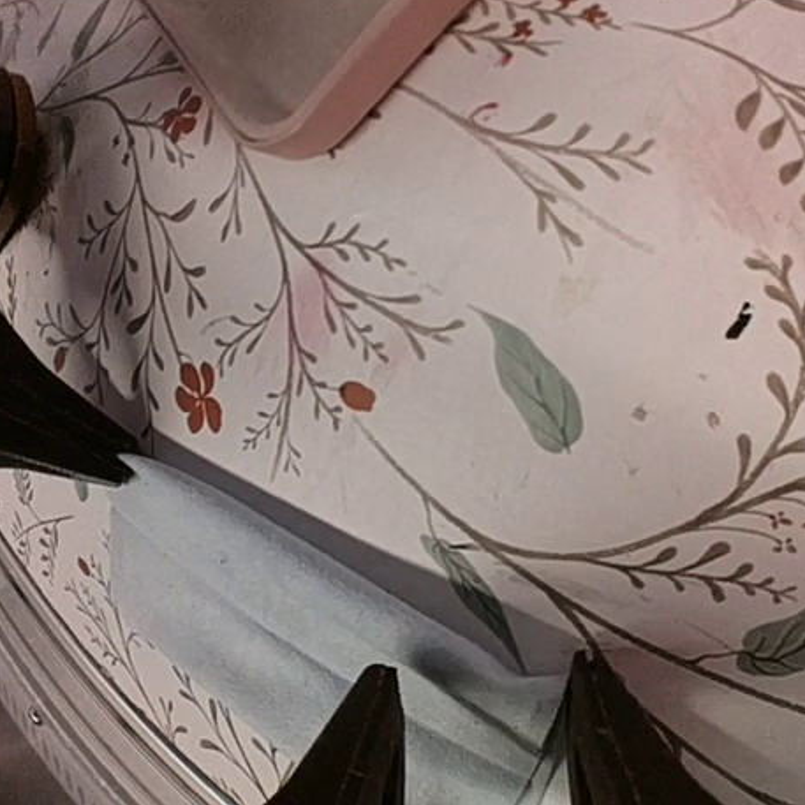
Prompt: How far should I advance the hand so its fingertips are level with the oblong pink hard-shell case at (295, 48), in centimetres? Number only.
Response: 7.1

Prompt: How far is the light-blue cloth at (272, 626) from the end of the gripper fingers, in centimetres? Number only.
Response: 5.7

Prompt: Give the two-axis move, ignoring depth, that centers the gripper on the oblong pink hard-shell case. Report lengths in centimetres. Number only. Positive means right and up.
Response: [-4.0, 10.4]

